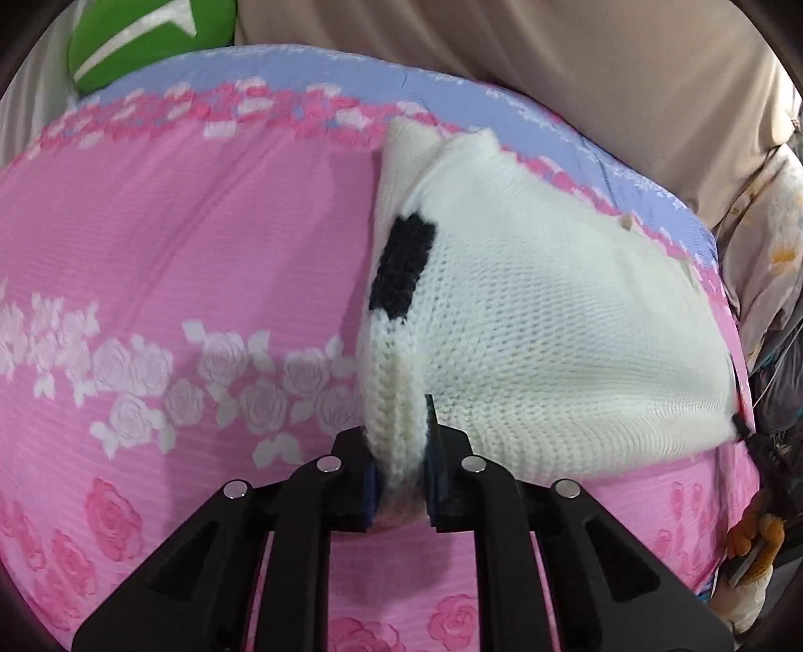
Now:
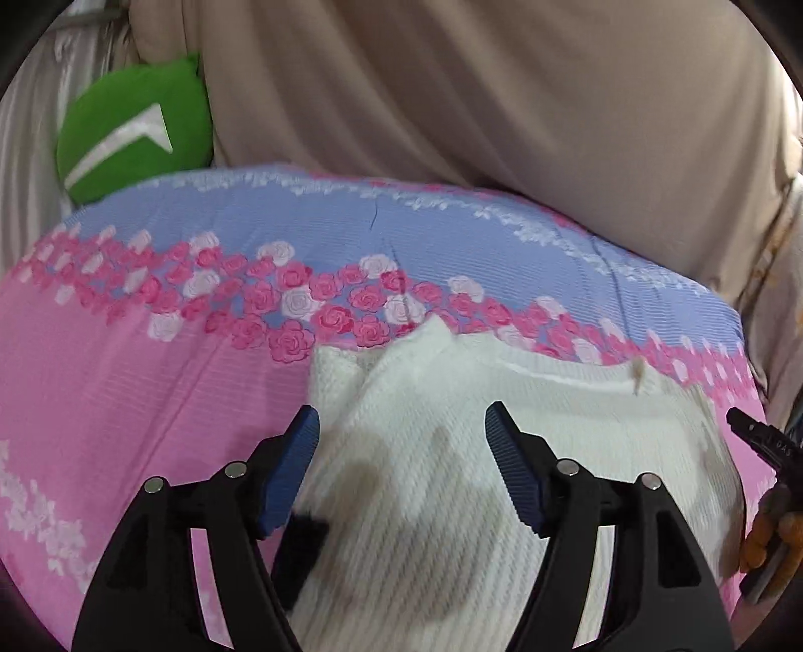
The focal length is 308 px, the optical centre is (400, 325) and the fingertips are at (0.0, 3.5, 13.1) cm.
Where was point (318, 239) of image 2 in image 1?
[360, 86]
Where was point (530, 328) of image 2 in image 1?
[537, 169]
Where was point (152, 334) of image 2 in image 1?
[208, 134]
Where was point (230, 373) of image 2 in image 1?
[296, 152]
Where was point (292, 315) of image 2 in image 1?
[347, 123]
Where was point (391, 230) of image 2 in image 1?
[419, 90]
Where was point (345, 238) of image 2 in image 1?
[381, 89]
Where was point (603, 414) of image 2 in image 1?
[603, 232]
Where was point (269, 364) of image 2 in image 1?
[332, 148]
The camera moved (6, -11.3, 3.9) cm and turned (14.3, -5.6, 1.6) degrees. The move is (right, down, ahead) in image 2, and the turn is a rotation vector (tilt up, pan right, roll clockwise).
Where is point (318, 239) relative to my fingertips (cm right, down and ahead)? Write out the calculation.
Match in image 1: (360, 86)
Lens distortion: too large to triangulate
Depth ≈ 30.0 cm
Right of the camera ≈ -8.4 cm
Down from the camera ≈ -8.8 cm
From the fingertips = (right, down, depth) - fingertips = (-8.4, -8.8, 30.0) - (0.0, 3.5, 13.1) = (-8.4, -12.3, 16.9) cm
Would closing now pinch that exact spot? no
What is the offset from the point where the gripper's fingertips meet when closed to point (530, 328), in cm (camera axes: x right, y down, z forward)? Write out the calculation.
Match in image 1: (537, 169)
Lens distortion: too large to triangulate
Depth ≈ 28.3 cm
Right of the camera ≈ 12.7 cm
Down from the camera ≈ 0.3 cm
From the fingertips = (right, down, depth) - fingertips = (12.7, 0.3, 28.3) - (0.0, 3.5, 13.1) = (12.7, -3.2, 15.2) cm
Would closing now pinch that exact spot? no
